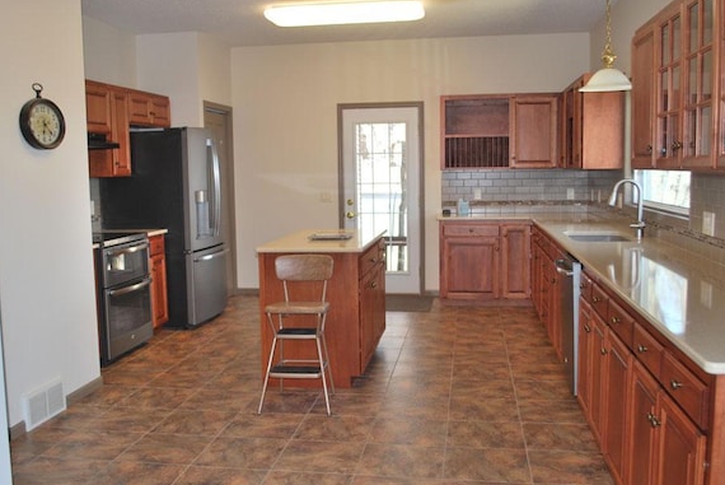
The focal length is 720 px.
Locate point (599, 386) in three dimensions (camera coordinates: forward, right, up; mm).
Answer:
(3425, 1114, -675)

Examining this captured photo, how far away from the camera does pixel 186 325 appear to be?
21.5 ft

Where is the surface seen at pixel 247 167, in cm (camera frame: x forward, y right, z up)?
(818, -130, 85)

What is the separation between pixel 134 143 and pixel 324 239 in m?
2.41

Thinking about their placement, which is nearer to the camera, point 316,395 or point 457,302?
point 316,395

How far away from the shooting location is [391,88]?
311 inches

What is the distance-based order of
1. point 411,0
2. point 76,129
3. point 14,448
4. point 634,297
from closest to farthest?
point 634,297 → point 14,448 → point 76,129 → point 411,0

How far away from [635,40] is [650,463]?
2836 millimetres

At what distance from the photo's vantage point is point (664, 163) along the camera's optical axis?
149 inches

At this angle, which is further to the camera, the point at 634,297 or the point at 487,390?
the point at 487,390

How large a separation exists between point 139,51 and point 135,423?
14.5ft

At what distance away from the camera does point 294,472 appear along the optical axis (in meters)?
3.42

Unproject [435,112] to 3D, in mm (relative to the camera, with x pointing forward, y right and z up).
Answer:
(7847, 789, 1400)

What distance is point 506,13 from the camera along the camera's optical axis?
6.63 metres

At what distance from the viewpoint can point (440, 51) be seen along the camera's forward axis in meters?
7.79

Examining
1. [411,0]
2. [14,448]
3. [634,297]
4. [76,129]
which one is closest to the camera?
[634,297]

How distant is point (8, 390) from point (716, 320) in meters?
3.43

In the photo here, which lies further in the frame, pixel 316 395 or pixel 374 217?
pixel 374 217

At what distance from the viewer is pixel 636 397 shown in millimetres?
2665

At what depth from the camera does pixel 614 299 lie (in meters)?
3.12

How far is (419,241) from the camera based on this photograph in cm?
803

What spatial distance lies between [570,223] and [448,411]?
291cm

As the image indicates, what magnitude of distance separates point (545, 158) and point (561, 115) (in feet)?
1.52
